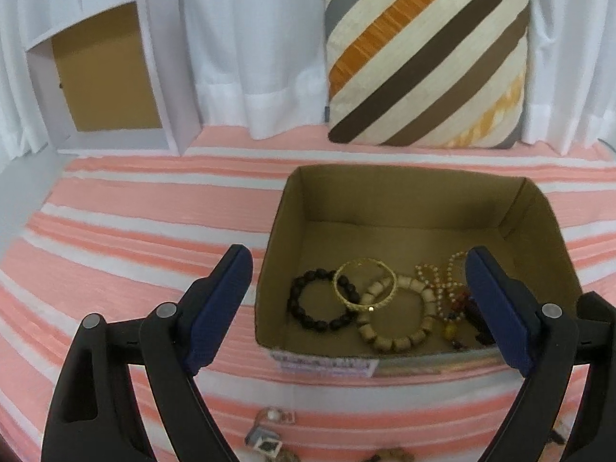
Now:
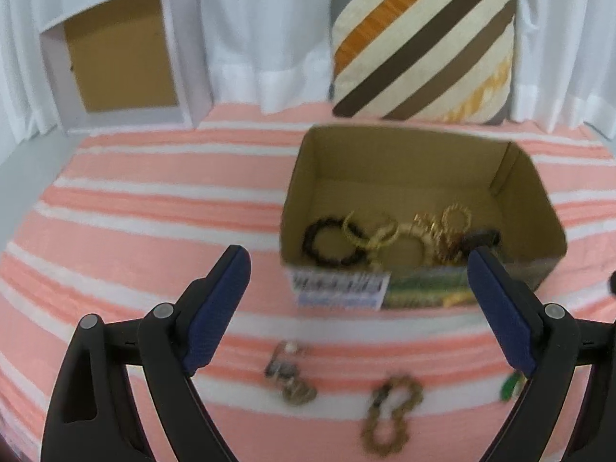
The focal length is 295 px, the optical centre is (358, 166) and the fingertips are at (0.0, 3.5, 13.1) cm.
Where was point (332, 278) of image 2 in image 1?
[313, 359]
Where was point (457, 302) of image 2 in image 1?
[457, 370]
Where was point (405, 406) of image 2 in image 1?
out of view
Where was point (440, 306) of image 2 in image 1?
[438, 374]
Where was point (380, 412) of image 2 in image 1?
out of view
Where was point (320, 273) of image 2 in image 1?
[299, 354]
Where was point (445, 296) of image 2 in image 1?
[442, 368]
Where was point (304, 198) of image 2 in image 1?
[289, 247]
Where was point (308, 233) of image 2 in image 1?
[295, 288]
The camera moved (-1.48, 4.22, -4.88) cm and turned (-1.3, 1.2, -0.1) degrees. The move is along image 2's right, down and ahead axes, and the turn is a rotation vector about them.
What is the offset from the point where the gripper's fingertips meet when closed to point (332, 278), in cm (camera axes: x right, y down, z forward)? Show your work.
Match in image 1: (313, 359)
Lens distortion: too large to triangulate
Estimated depth ~ 22.8 cm
Right of the camera ~ -2.1 cm
Down from the camera ~ 9.2 cm
Offset = (right, down, depth) - fingertips = (-2.1, 9.2, 22.8) - (0.0, 3.5, 13.1) = (-2.1, 5.7, 9.7) cm
Between the fingers? no
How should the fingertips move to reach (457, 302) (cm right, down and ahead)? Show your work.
Match in image 1: (457, 370)
Lens distortion: too large to triangulate
Estimated depth ~ 26.7 cm
Right of the camera ~ 10.2 cm
Down from the camera ~ 14.0 cm
Offset = (right, down, depth) - fingertips = (10.2, 14.0, 26.7) - (0.0, 3.5, 13.1) = (10.2, 10.5, 13.6) cm
Between the fingers? no
